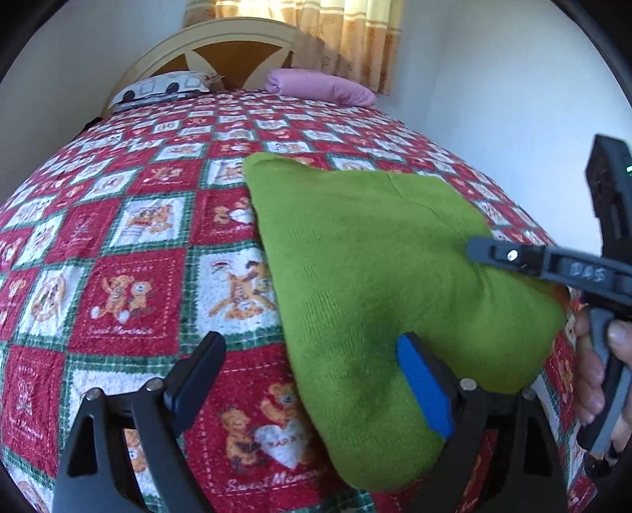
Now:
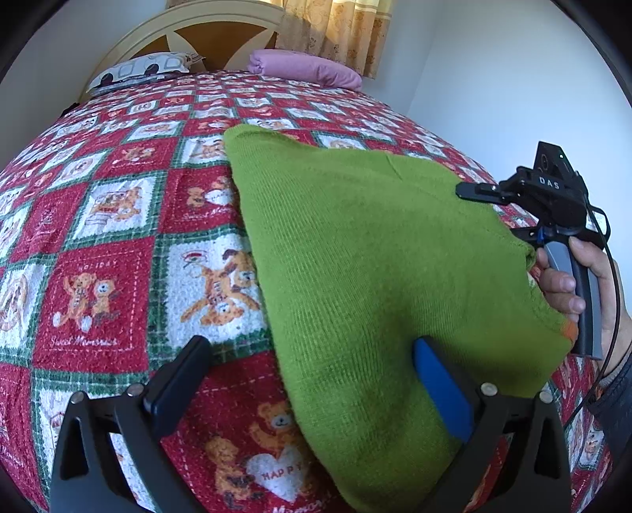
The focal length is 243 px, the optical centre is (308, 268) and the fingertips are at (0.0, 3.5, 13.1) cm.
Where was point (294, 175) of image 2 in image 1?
[303, 196]
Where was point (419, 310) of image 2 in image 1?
[406, 309]
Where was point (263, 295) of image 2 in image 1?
[277, 298]
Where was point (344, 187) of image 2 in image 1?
[346, 205]
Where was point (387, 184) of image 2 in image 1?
[386, 201]
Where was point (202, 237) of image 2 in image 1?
[227, 249]
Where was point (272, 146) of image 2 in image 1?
[285, 171]
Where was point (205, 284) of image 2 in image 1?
[230, 287]
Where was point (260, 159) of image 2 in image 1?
[274, 184]
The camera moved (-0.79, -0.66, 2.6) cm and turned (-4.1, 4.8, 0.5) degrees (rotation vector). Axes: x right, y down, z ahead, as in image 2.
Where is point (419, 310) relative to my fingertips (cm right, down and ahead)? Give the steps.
Same point in image 1: (406, 309)
Lens distortion: small
Without the rotation = (406, 309) rotated by (4.1, -4.8, -0.5) degrees = (383, 290)
Shift in x = 383 − 419 = -36 px
Pixels from centre = 383 − 308 = 75 px
Depth = (focal length × move right − pixels from centre × move ahead) / shift = (243 × (-0.79) − 75 × 2.6) / (-36) = (-191.97 − 195) / (-36) = -386.97 / (-36) = 10.7 cm
Right of the camera ≈ 5.3 cm
Down from the camera ≈ 2.0 cm
From the fingertips = (right, down, depth) − fingertips = (5.3, 2.0, 10.7) − (0.0, 3.5, 13.1) = (5.3, -1.5, -2.4) cm
If I closed now, would that point be between the fingertips? no
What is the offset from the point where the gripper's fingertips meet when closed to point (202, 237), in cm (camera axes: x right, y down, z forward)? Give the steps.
Same point in image 1: (227, 249)
Lens distortion: small
Without the rotation = (227, 249) rotated by (4.1, -4.8, -0.5) degrees = (203, 231)
Shift in y = 231 − 237 = -6 px, too small to triangulate
Depth ≈ 14.6 cm
Right of the camera ≈ -6.9 cm
Down from the camera ≈ -2.0 cm
From the fingertips = (right, down, depth) − fingertips = (-6.9, -2.0, 14.6) − (0.0, 3.5, 13.1) = (-6.9, -5.5, 1.5) cm
If I closed now, would that point be between the fingertips? no
